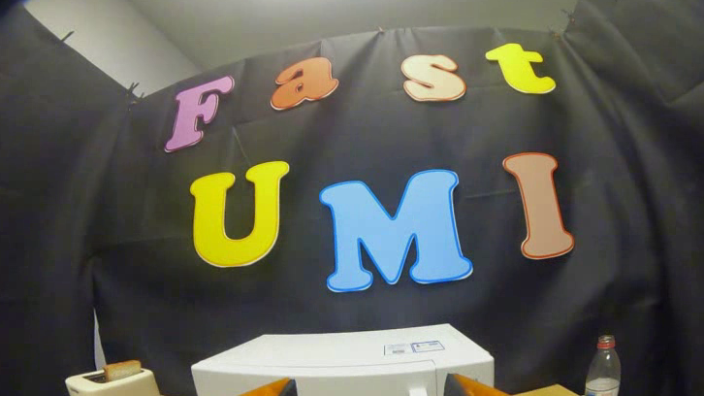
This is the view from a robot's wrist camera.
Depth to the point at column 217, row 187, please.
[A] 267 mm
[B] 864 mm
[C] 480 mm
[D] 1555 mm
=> [B] 864 mm
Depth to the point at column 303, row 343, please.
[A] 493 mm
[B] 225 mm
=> [A] 493 mm
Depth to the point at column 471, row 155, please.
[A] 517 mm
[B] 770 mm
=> [B] 770 mm
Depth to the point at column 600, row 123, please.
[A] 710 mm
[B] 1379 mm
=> [A] 710 mm
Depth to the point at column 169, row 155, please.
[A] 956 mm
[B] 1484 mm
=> [A] 956 mm
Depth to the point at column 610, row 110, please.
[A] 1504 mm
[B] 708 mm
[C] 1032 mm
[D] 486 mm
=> [B] 708 mm
